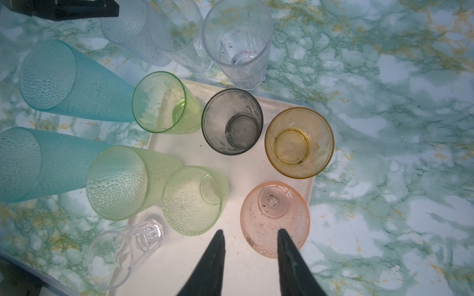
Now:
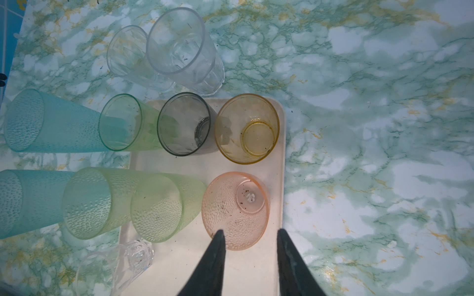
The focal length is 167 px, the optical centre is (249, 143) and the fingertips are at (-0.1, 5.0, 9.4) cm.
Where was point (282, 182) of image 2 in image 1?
[309, 194]
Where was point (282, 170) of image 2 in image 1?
[311, 183]
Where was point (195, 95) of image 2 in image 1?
[248, 94]
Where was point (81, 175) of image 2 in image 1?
[113, 152]
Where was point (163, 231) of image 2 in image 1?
[189, 222]
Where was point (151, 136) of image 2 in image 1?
[188, 123]
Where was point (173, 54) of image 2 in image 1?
[221, 39]
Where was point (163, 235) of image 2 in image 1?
[191, 228]
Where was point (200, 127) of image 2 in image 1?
[232, 121]
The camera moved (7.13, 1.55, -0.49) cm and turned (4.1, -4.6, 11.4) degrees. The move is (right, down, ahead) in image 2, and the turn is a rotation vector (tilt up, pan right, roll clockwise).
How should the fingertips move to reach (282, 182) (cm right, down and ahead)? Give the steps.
In image 1: (309, 194)
Lens distortion: small
Corrected for the turn = (309, 194) rotated by (-4.1, 4.6, -11.4) degrees = (337, 194)
Shift in x = 337 - 282 = 55 px
Pixels from centre = 337 - 249 = 88 px
Depth = (focal length * move right - pixels from centre * move ahead) / shift = (167 * 7.13 - 88 * (-0.49)) / 55 = (1190.71 - (-43.12)) / 55 = 1233.83 / 55 = 22.4 cm
Right of the camera ≈ 4.3 cm
Down from the camera ≈ 4.9 cm
Offset = (right, down, depth) - fingertips = (4.3, 4.9, 22.4) - (-0.1, 5.0, 9.4) = (4.4, -0.1, 13.0) cm
Is that point where the fingertips would close? no
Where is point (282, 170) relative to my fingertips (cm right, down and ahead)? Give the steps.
In image 1: (311, 183)
Lens distortion: small
Corrected for the turn = (311, 183) rotated by (-4.1, 4.6, -11.4) degrees = (336, 182)
Shift in x = 336 - 282 = 54 px
Pixels from centre = 336 - 249 = 87 px
Depth = (focal length * move right - pixels from centre * move ahead) / shift = (167 * 7.13 - 87 * (-0.49)) / 54 = (1190.71 - (-42.63)) / 54 = 1233.34 / 54 = 22.8 cm
Right of the camera ≈ 4.4 cm
Down from the camera ≈ 3.4 cm
Offset = (right, down, depth) - fingertips = (4.4, 3.4, 22.8) - (-0.1, 5.0, 9.4) = (4.5, -1.6, 13.4) cm
Is that point where the fingertips would close? no
